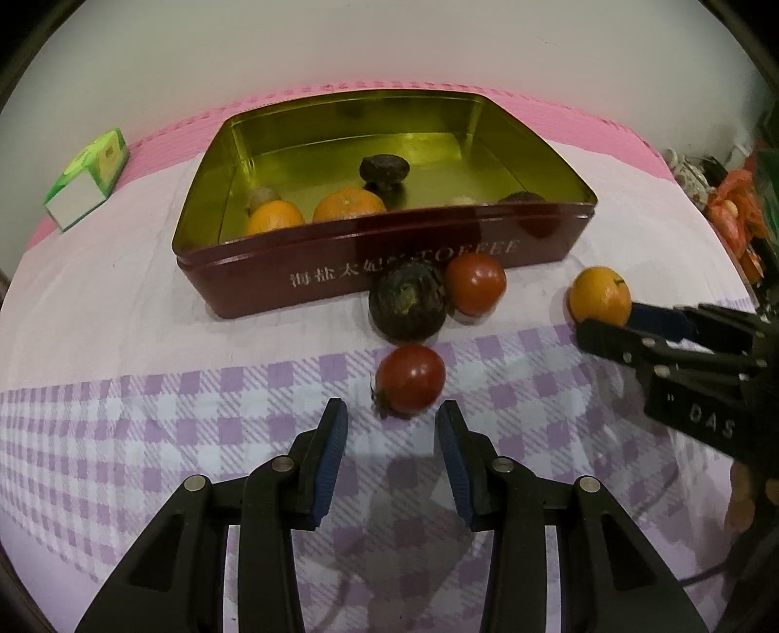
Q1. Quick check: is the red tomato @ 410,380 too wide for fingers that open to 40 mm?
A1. No.

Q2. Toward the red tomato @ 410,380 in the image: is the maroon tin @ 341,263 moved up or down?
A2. down

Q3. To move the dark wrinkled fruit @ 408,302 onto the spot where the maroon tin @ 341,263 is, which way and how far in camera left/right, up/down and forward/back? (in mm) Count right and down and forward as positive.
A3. -31, -19, 4

